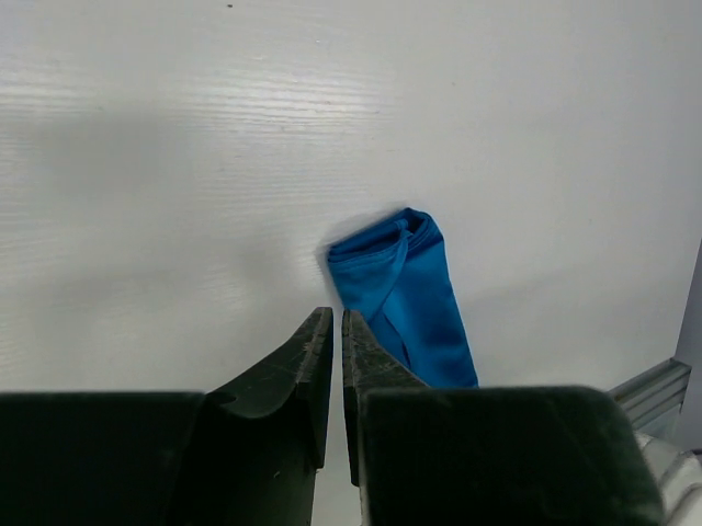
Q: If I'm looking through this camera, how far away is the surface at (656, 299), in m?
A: 0.567 m.
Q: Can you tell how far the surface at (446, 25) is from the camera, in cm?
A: 28.9 cm.
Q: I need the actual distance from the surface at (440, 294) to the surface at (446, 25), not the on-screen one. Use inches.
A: 7.4 in.
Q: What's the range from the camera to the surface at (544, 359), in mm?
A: 456 mm.
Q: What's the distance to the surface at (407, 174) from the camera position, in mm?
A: 303 mm.
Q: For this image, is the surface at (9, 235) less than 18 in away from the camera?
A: Yes.
